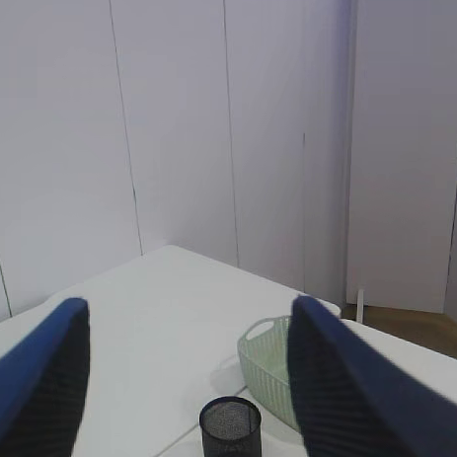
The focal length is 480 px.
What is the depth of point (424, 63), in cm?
175.5
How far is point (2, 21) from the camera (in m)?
1.03
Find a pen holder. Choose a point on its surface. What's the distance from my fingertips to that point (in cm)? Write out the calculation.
Where the fingertips would meet: at (188, 331), depth ≈ 12.0 cm
Pen holder: at (230, 428), depth ≈ 68.1 cm
Forward = object depth - fingertip depth = 68.1 - 12.0 = 56.1 cm
Right of the fingertips ≈ 6.9 cm
Down from the fingertips ≈ 28.2 cm
Distance = √(forward² + right² + down²) = √(56.1² + 6.9² + 28.2²) = 63.2 cm
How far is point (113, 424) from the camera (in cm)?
80.4
